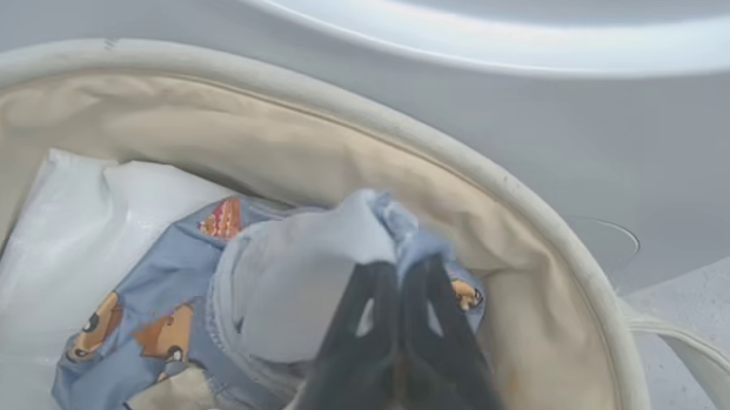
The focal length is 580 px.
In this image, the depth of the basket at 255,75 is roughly 26.2 cm.
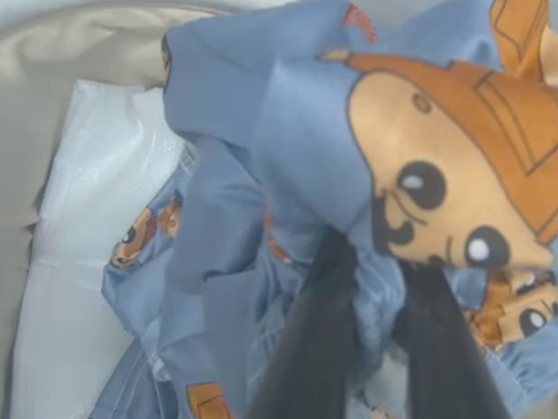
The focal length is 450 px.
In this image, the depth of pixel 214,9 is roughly 20.9 cm.
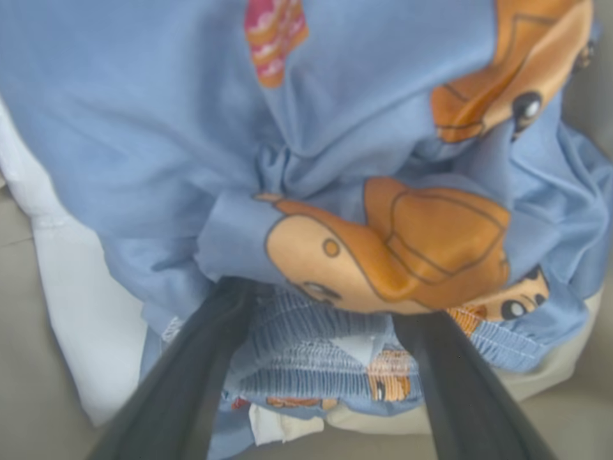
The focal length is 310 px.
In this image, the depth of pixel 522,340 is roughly 10.8 cm.
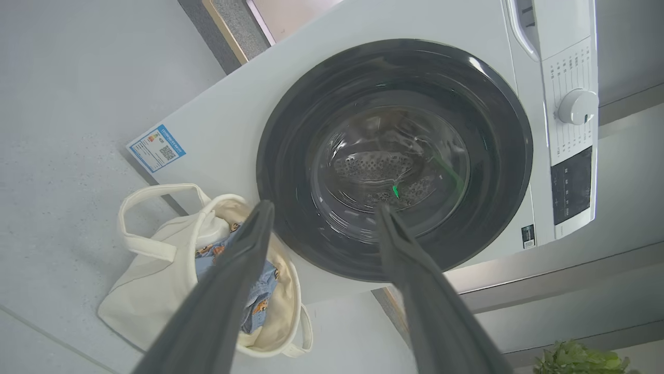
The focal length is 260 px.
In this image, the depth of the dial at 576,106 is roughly 39.0 cm.
